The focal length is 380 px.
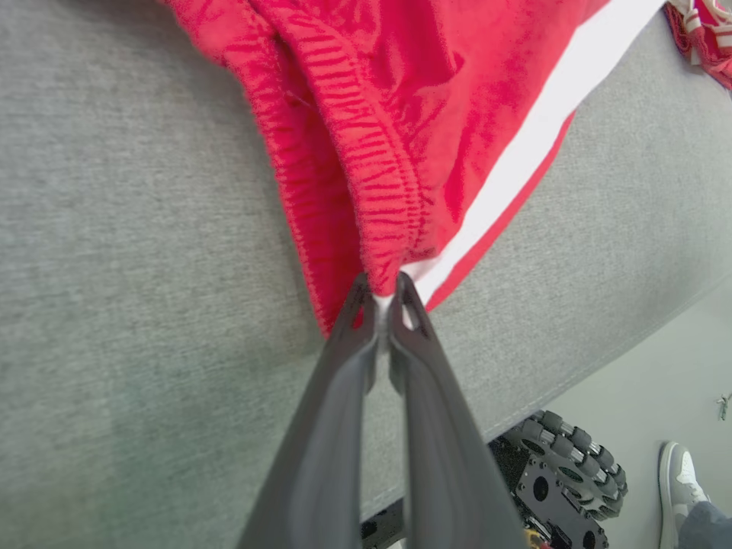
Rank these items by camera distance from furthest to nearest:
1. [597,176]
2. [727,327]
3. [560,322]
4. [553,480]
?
[727,327]
[553,480]
[597,176]
[560,322]

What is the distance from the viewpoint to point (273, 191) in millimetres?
111

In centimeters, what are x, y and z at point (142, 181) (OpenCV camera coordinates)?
(-5.7, -2.4, 9.4)

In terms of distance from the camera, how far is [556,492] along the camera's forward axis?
414mm

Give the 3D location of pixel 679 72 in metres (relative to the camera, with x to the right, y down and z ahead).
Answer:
(0.274, -0.177, 0.303)

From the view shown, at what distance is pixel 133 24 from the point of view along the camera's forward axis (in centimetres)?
9.5

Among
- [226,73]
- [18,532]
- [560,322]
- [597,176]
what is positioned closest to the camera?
[18,532]

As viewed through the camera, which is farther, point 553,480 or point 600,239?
point 553,480

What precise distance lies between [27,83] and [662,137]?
0.348 m

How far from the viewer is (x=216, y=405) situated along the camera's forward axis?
101mm

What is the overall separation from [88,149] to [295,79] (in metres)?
0.056

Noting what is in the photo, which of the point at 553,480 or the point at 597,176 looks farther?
the point at 553,480

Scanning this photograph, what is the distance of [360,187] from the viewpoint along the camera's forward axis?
98 mm

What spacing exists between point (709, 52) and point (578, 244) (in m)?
0.271

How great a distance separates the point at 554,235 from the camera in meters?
0.177

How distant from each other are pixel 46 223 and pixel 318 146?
0.070 meters

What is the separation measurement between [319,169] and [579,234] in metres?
0.147

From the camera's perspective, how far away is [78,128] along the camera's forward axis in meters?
0.088

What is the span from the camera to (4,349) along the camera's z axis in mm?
79

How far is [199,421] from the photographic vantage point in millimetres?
99

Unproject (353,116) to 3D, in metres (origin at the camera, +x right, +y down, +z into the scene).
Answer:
(-0.003, -0.043, 0.099)

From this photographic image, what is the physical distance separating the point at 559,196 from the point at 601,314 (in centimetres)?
7.3

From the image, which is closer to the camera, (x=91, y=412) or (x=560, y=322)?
(x=91, y=412)
